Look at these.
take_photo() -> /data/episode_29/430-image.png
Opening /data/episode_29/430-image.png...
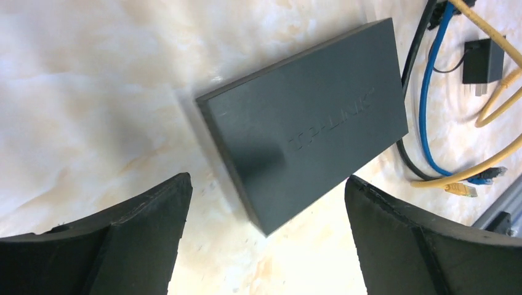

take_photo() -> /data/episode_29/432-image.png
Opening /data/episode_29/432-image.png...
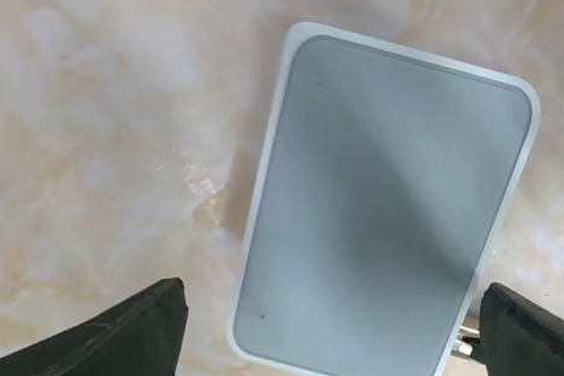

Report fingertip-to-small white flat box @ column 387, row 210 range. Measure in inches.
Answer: About 1 inch.
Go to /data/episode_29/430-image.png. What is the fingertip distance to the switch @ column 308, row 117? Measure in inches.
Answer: About 2 inches.
